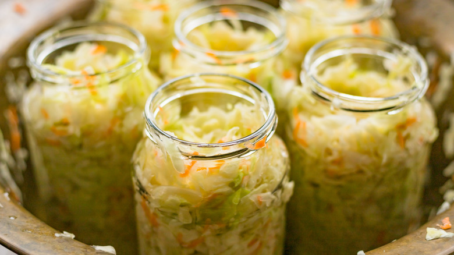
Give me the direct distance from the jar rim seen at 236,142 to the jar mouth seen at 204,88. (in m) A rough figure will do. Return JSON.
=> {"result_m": 0.08}
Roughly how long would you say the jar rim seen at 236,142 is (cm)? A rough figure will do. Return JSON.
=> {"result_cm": 8}
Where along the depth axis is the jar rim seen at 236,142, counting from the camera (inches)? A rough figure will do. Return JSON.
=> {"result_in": 16}
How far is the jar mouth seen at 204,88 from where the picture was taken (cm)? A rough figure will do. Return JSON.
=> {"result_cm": 46}
